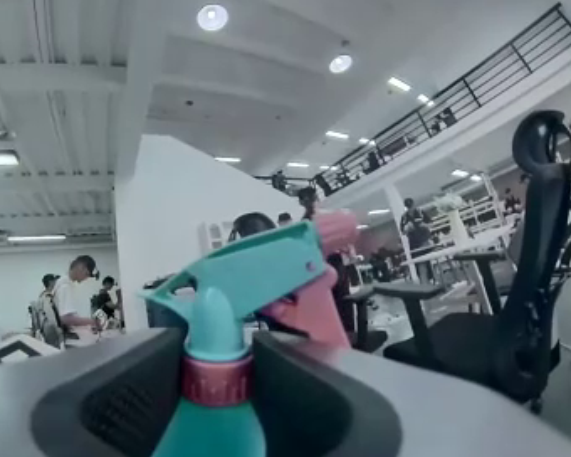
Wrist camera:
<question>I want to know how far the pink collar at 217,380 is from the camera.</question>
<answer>Around 9.5cm.</answer>
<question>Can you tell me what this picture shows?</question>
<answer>A teal and pink spray bottle sits between two dark gripper fingers in a large, bright indoor workspace with office chairs, desks, people and a railed upper level in the background.</answer>
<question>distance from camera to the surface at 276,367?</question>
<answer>Around 9.4cm.</answer>
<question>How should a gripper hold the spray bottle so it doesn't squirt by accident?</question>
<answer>Grip it firmly around the neck or body and keep clear of the trigger.</answer>
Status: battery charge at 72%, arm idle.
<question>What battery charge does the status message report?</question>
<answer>The battery charge is 72%.</answer>
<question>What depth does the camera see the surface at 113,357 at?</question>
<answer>Around 6.5cm.</answer>
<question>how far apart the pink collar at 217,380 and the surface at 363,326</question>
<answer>Around 127.4cm.</answer>
